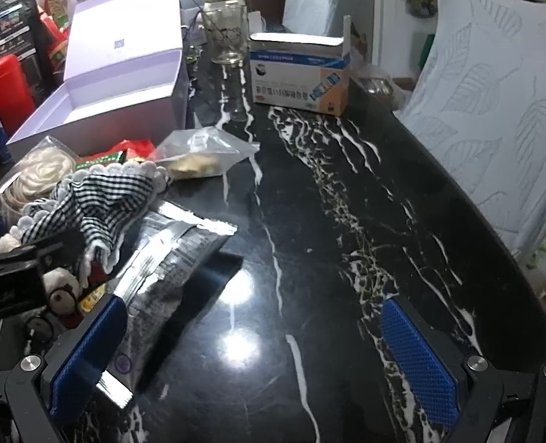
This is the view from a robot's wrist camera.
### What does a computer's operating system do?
It manages the computer's hardware and lets other programs run on it.

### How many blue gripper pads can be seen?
There are two blue gripper pads.

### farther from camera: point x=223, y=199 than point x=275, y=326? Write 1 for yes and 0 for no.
1

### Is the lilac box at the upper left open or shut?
It is open.

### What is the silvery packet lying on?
The silvery packet is lying on a black marble surface with white veins.

